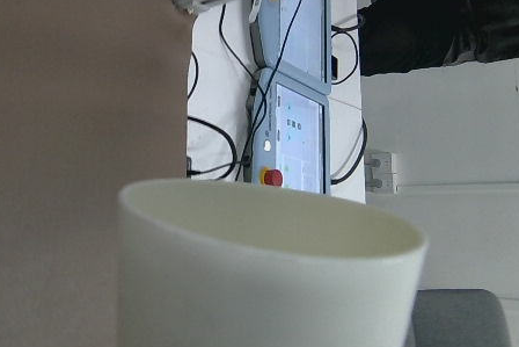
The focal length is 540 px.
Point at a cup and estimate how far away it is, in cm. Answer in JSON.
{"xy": [265, 299], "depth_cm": 11.8}
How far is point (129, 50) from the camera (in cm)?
48.2
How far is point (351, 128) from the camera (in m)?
1.09
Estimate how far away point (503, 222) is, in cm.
203.5
